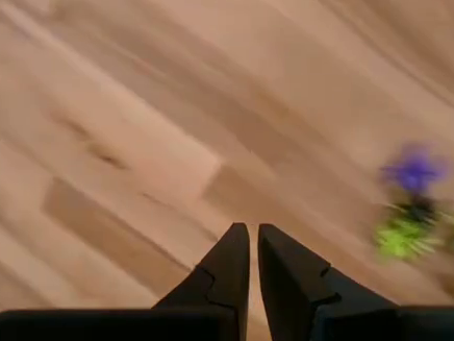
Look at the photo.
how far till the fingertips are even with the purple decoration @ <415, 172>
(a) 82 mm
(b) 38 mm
(a)
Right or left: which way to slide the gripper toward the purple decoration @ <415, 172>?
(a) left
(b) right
(b)
